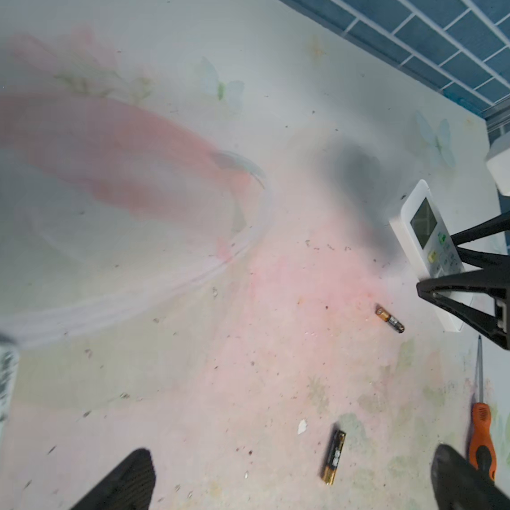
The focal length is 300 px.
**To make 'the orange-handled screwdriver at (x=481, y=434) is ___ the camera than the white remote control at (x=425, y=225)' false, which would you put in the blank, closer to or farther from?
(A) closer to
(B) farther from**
A

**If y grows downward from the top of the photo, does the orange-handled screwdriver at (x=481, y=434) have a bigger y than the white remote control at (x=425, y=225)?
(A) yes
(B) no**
A

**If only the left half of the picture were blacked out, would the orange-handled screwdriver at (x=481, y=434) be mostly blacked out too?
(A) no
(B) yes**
A

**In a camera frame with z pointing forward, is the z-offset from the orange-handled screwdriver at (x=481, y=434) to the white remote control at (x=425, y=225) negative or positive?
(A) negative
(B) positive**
A

